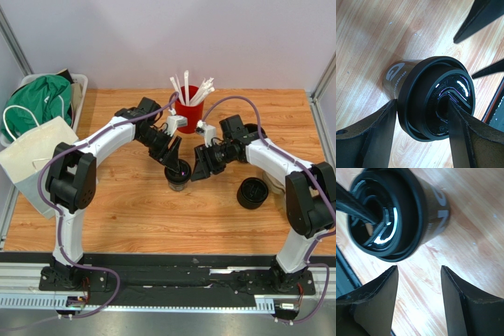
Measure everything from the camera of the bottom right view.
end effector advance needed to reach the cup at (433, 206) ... 3.9 cm
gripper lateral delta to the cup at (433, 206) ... right 1.3 cm
